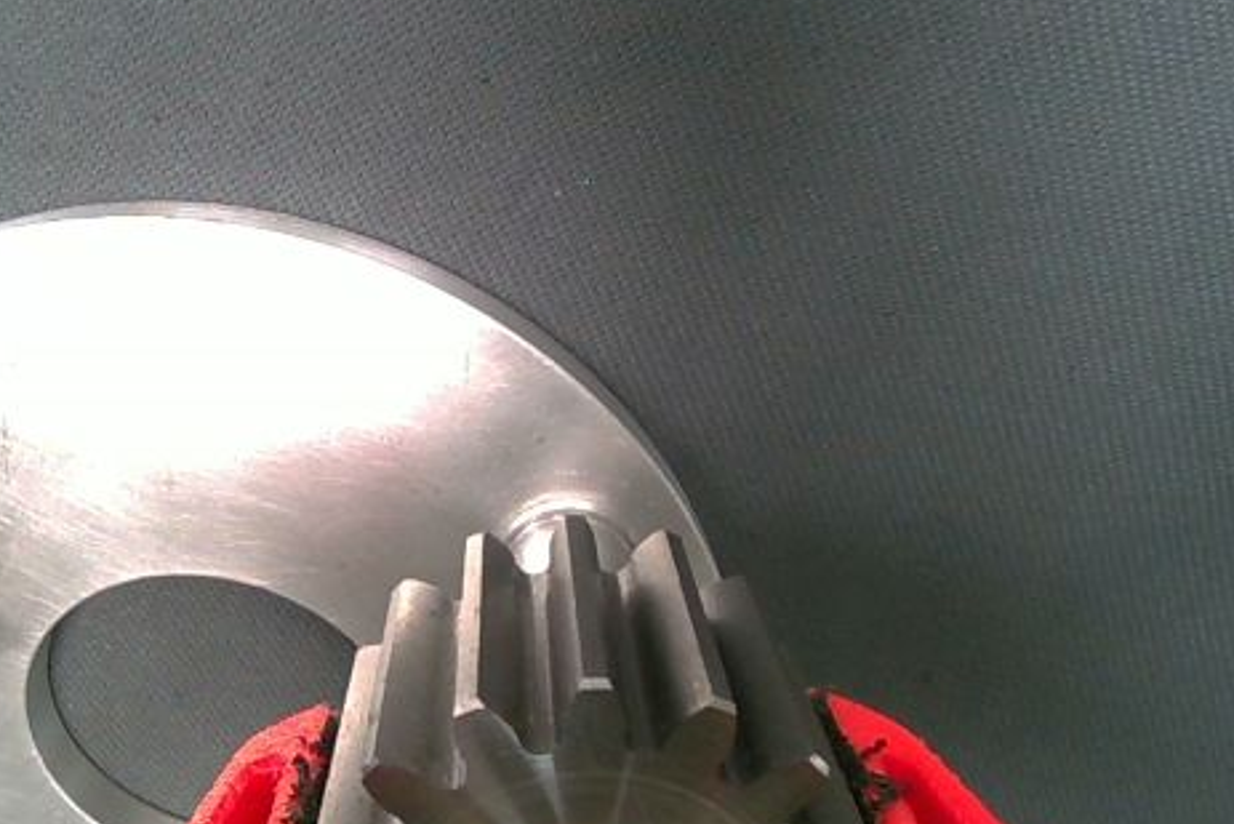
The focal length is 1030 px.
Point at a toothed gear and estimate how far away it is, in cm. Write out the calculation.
Pixel: (590, 809)
Endpoints: (327, 798), (857, 812)
Apparent size = sqrt((857 - 327)^2 + (812 - 798)^2) = 530 px
True size ≈ 4.0 cm
Depth = focal length * true size / apparent size = 1030 * 4.0 / 530 = 7.8 cm
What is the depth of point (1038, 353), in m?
0.113
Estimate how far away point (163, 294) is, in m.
0.108
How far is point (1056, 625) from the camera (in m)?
0.129
